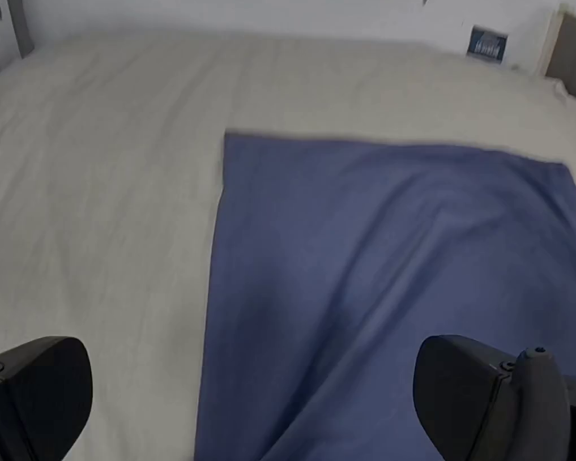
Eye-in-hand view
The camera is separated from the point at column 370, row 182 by 16.7 inches.
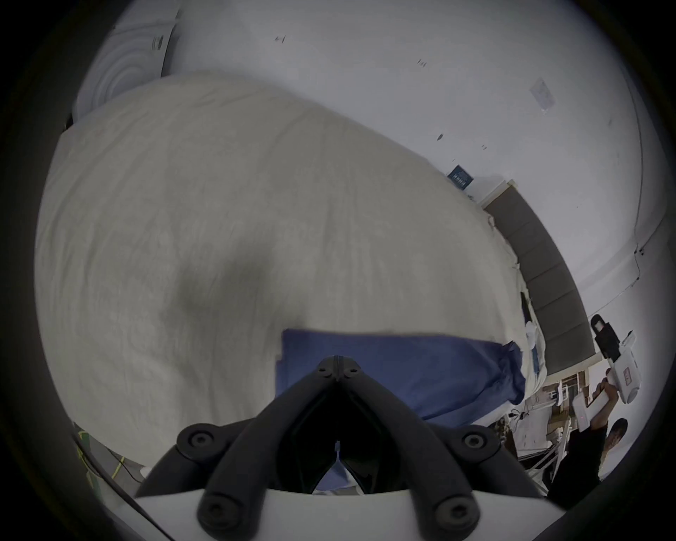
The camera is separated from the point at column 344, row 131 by 22.7 inches.
